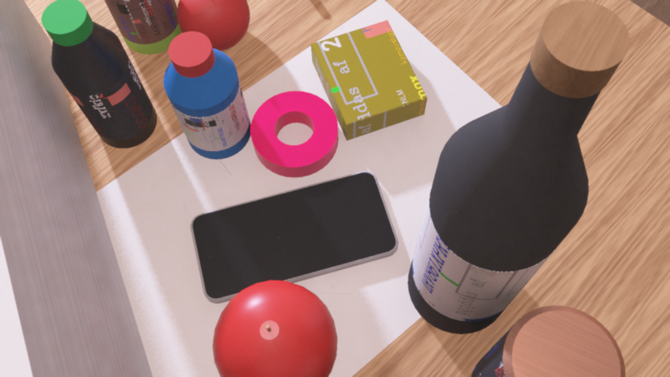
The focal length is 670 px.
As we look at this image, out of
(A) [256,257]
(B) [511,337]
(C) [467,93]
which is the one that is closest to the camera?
(B) [511,337]

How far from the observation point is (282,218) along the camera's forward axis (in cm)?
52.1

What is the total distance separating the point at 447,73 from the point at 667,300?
0.253 meters

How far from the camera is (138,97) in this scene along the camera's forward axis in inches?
20.59

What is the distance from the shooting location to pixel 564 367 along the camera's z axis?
359mm

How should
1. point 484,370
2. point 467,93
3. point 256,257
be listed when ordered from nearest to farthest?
1. point 484,370
2. point 256,257
3. point 467,93

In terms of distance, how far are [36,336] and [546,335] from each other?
0.849 feet

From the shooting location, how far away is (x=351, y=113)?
538 mm

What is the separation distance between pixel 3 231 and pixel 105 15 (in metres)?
0.375

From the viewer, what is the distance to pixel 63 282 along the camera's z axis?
1.174 feet

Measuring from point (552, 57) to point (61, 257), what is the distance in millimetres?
282

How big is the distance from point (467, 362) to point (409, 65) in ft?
0.797

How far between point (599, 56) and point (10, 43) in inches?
15.21

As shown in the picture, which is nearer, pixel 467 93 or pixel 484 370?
pixel 484 370

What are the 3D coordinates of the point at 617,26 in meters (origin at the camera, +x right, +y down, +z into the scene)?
(0.099, -0.057, 0.233)

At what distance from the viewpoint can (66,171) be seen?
1.536 ft

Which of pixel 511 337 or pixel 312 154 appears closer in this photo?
pixel 511 337

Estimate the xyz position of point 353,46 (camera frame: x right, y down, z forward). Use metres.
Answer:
(0.016, -0.120, 0.566)

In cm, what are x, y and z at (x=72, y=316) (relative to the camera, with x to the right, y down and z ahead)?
(-13.8, 6.7, 35.0)

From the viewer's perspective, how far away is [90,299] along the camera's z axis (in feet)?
1.305

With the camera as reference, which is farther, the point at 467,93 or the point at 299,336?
the point at 467,93

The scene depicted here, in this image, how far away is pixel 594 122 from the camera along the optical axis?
0.562 meters

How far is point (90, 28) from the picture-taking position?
0.452 metres
